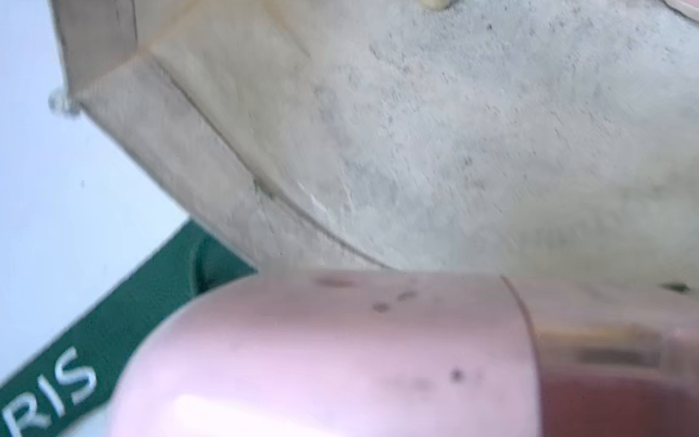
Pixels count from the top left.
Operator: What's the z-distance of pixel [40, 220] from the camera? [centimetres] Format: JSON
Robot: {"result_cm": 28.6}
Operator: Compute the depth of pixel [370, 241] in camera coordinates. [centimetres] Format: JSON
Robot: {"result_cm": 25.0}
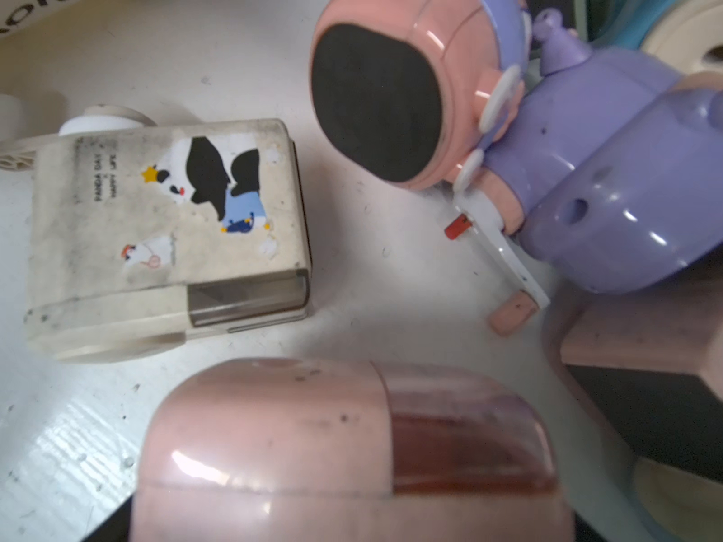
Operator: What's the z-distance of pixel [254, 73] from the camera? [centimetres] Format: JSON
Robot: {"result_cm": 15.0}
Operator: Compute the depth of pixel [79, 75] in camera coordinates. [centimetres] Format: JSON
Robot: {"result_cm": 13.3}
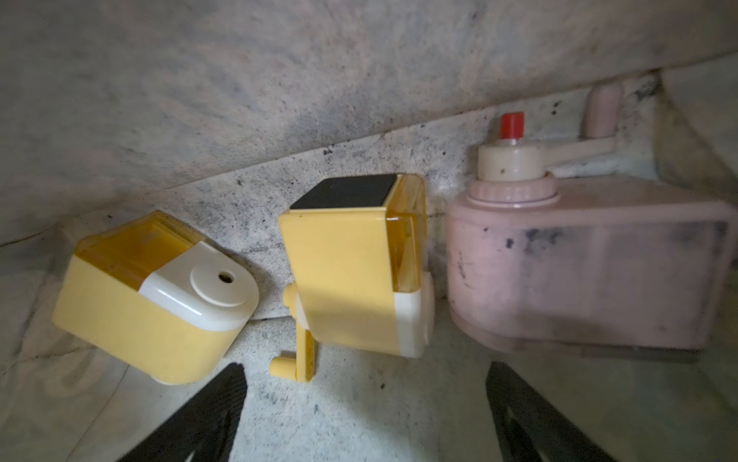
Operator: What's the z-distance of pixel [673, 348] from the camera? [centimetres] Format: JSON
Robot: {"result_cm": 9.2}
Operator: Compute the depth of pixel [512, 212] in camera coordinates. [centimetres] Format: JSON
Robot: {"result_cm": 9.7}
